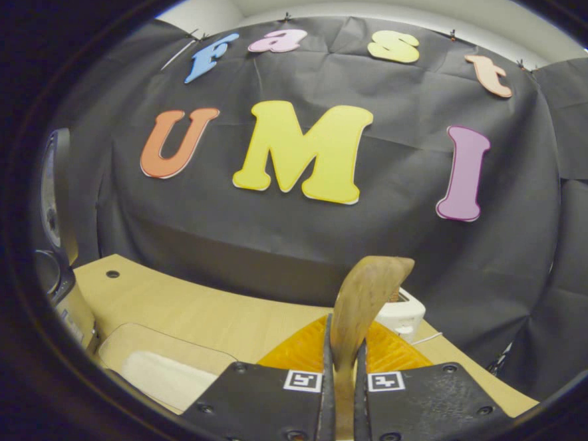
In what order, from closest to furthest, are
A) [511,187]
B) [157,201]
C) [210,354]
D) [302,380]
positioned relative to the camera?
1. [302,380]
2. [210,354]
3. [511,187]
4. [157,201]

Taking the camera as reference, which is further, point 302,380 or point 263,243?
point 263,243

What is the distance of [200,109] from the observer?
26.48 inches

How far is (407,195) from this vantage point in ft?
1.664

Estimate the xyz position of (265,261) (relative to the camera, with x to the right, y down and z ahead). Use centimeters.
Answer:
(-8.0, 12.5, 59.2)

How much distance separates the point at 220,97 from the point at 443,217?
87.3 centimetres

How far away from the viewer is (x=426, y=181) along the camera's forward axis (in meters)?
0.492

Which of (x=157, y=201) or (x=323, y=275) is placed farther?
(x=157, y=201)

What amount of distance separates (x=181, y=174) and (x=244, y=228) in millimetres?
316

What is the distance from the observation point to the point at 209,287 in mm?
643

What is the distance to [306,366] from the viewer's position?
72 mm

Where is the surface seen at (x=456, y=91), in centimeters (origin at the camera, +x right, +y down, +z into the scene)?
(50.1, -52.3, 46.4)

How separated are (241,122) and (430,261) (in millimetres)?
745

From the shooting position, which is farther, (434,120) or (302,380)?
(434,120)

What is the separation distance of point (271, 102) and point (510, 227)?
88.1cm

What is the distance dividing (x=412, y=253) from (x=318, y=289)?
0.932 feet

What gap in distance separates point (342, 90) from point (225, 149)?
411 millimetres

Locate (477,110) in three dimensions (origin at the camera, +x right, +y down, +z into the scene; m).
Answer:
(0.561, -0.439, 0.441)

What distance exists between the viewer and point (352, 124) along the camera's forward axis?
54.8 centimetres

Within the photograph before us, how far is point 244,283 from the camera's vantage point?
2.029 feet

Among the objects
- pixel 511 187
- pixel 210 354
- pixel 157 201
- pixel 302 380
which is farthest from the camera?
pixel 157 201

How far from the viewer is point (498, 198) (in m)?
0.444

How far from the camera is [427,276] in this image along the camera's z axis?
1.732ft
